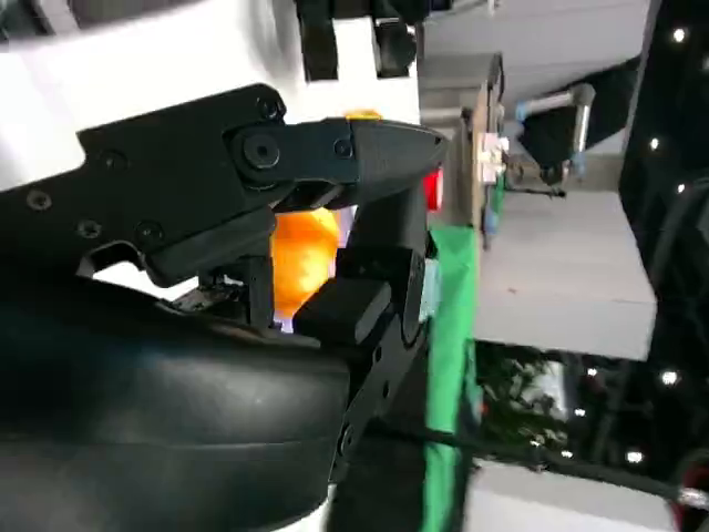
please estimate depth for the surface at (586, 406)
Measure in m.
4.18
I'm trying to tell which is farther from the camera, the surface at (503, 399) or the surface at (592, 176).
surface at (503, 399)
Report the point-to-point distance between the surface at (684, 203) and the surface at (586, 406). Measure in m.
2.05
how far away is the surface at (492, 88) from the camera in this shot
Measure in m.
1.99
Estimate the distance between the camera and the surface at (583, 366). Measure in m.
3.95
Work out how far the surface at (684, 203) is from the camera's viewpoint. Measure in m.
3.32
